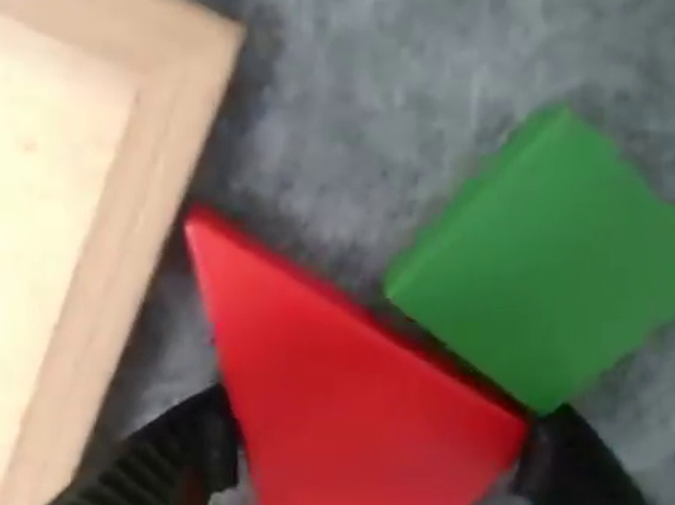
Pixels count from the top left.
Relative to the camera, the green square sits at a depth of 0.098 meters.
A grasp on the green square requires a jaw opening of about 0.035 meters.
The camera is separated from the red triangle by 0.110 meters.
